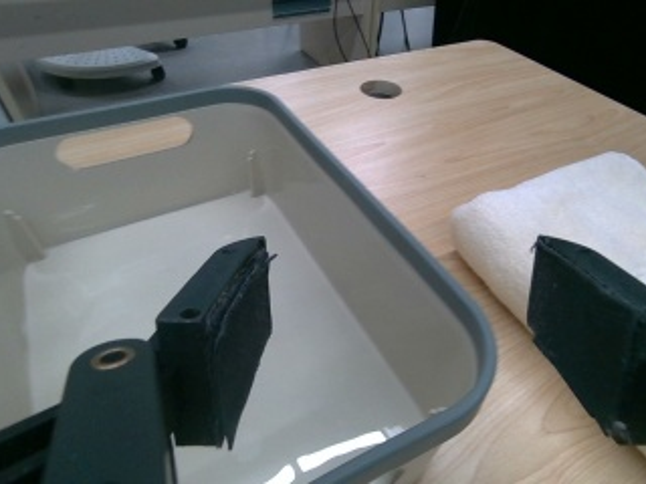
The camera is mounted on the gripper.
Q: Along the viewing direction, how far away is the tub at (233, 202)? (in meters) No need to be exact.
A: 0.35 meters
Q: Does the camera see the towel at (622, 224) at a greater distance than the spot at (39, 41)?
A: no
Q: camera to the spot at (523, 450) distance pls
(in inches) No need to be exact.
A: 8 inches
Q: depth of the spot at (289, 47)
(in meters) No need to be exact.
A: 2.08 meters
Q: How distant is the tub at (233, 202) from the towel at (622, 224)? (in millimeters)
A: 279 millimeters
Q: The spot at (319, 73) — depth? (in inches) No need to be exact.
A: 21 inches
